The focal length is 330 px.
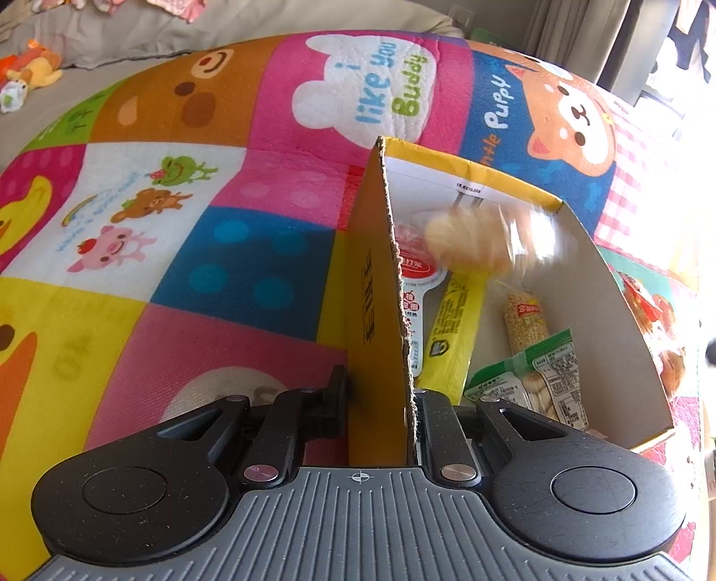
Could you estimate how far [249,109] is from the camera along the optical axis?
267 millimetres

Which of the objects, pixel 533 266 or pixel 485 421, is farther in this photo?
pixel 533 266

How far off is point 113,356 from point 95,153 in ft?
0.874

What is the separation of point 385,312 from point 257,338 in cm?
8.5

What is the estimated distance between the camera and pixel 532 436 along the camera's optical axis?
2.97 inches

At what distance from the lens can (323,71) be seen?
0.261 m

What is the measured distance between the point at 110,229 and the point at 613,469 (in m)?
0.305

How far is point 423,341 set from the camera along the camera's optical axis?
178 millimetres

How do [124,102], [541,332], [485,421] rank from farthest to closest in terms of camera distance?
1. [124,102]
2. [541,332]
3. [485,421]

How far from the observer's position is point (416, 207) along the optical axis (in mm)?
217

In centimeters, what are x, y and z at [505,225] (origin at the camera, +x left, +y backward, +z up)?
(-10.2, -21.2, 4.9)

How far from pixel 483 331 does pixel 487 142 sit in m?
0.198

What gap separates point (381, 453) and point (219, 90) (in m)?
0.324

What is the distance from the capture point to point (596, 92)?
29.8 cm

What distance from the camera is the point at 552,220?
0.220 meters

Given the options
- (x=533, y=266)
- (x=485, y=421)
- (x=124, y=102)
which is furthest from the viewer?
(x=124, y=102)

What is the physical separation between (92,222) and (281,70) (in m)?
0.217

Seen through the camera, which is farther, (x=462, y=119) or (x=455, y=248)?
(x=462, y=119)

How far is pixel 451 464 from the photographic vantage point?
0.063 metres

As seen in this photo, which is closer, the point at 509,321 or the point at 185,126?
the point at 509,321

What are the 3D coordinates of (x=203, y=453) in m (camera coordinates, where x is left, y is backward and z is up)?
(0.034, -0.063, -0.035)

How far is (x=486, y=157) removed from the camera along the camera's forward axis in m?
0.293

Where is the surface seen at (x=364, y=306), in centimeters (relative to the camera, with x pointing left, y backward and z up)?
(-0.3, -13.8, -0.4)
